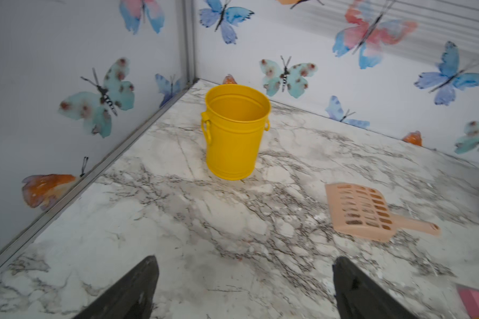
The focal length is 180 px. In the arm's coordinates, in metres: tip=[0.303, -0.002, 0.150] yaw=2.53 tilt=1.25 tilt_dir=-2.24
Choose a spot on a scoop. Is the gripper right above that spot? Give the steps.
Scoop: at (360, 212)
Going straight down, the gripper lands at: (221, 309)
Gap right in the image ≈ 0.202 m
Gap up in the image ≈ 0.112 m
Image right, in the arm's axes = (cos(yaw), sin(yaw)) = (cos(2.53), sin(2.53)) = (-0.819, 0.574)
Image up, in the arm's axes = (-sin(yaw), cos(yaw)) = (-0.574, -0.819)
Move = gap right × image right + gap up × image up = 0.202 × (-0.819, 0.574) + 0.112 × (-0.574, -0.819) = (-0.230, 0.024) m
New position = tip + move = (0.303, -0.002) + (-0.230, 0.024) = (0.073, 0.022) m
Length of the move = √((-0.230)² + 0.024²) = 0.231 m
Lined up (within 0.02 m)? 0.231 ≥ 0.02, so no
